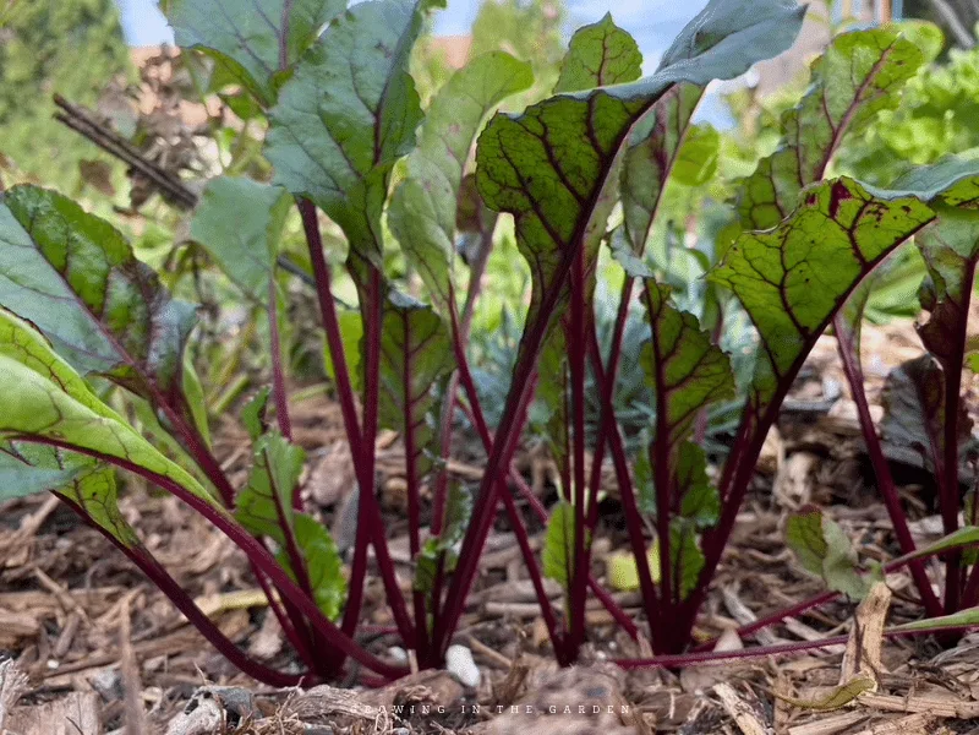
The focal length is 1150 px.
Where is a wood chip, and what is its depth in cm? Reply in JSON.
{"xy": [867, 636], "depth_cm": 50.5}
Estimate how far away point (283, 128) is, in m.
0.484
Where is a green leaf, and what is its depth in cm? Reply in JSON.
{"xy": [447, 164], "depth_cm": 52.6}
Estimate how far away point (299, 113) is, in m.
0.485
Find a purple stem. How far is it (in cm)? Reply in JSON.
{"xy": [354, 430], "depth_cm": 53.8}
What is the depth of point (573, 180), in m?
0.448
